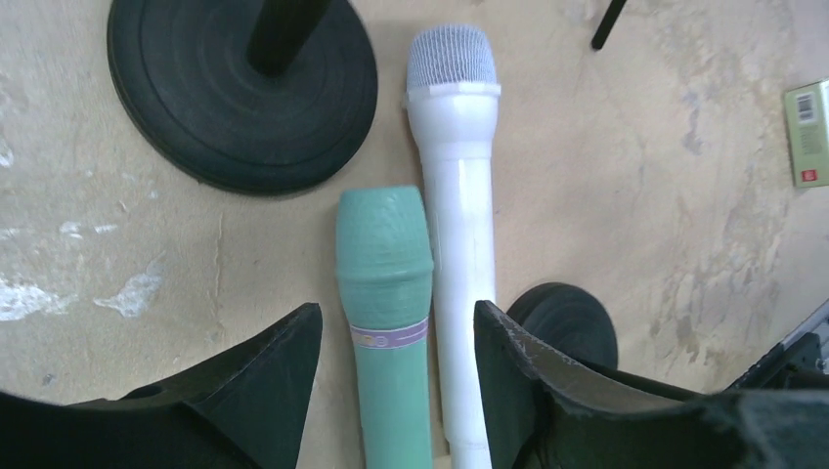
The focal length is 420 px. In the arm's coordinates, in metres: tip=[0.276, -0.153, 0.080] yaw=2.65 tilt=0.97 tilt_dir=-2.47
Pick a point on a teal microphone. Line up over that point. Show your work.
Teal microphone: at (384, 253)
Going straight down, the gripper lands at: (360, 298)
Error right in the picture: about 0.007 m
Error up in the picture: about 0.019 m
Picture right, in the arm's axes = (cos(yaw), sin(yaw)) = (cos(2.65), sin(2.65)) = (-0.882, 0.472)
Picture up, in the arm's axes = (-sin(yaw), cos(yaw)) = (-0.472, -0.882)
Move = error right * picture right + error up * picture up = 0.007 * (-0.882, 0.472) + 0.019 * (-0.472, -0.882) = (-0.015, -0.013) m
New position = tip + move = (0.276, -0.153) + (-0.015, -0.013) = (0.261, -0.166) m
Distance to move = sqrt((-0.015)^2 + (-0.013)^2) = 0.01985 m
Already lined up (within 0.02 m)? 0.01985 < 0.02, so yes
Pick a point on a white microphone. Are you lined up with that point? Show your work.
White microphone: at (453, 88)
Going straight down, the gripper lands at: (360, 298)
Error right in the picture: about 0.036 m
Error up in the picture: about 0.093 m
Picture right, in the arm's axes = (cos(yaw), sin(yaw)) = (cos(2.65), sin(2.65)) = (-0.882, 0.472)
Picture up, in the arm's axes = (-sin(yaw), cos(yaw)) = (-0.472, -0.882)
Move = error right * picture right + error up * picture up = 0.036 * (-0.882, 0.472) + 0.093 * (-0.472, -0.882) = (-0.076, -0.065) m
New position = tip + move = (0.276, -0.153) + (-0.076, -0.065) = (0.200, -0.218) m
Distance to move = sqrt((-0.076)^2 + (-0.065)^2) = 0.100 m
Lined up (within 0.02 m)? 0.100 >= 0.02, so no
